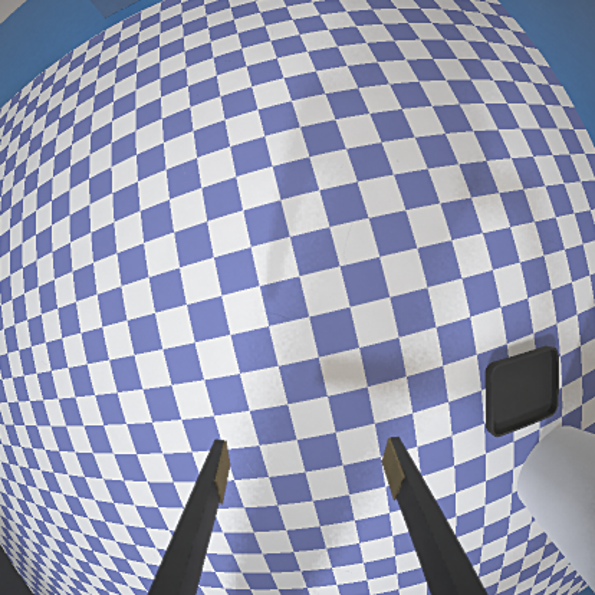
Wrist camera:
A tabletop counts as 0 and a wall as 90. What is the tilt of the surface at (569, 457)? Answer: roughly 86 degrees
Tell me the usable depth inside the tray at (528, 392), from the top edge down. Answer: roughly 8 millimetres
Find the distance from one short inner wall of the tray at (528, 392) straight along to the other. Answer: roughly 70 millimetres
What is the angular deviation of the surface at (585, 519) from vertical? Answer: roughly 2 degrees
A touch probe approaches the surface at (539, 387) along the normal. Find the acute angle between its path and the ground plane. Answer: roughly 90 degrees
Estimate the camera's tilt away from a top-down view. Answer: roughly 5 degrees
